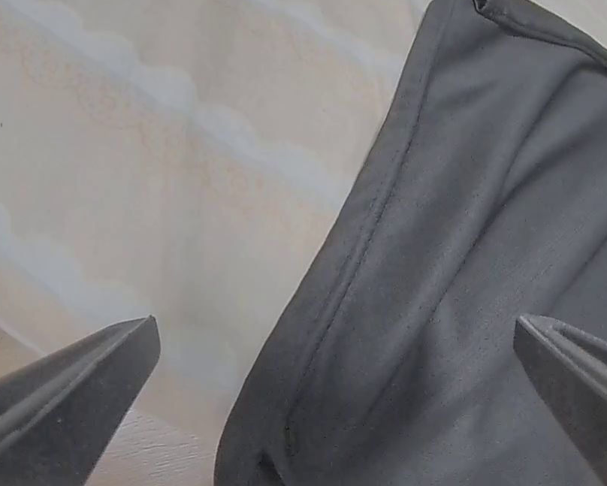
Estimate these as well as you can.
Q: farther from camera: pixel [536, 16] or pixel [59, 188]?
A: pixel [536, 16]
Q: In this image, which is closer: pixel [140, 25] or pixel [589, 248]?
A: pixel [140, 25]
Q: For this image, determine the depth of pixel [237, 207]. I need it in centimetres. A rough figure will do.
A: roughly 14 centimetres
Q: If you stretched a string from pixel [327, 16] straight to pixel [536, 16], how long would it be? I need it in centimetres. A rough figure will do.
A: roughly 19 centimetres
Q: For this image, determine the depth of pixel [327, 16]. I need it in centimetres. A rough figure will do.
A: roughly 18 centimetres
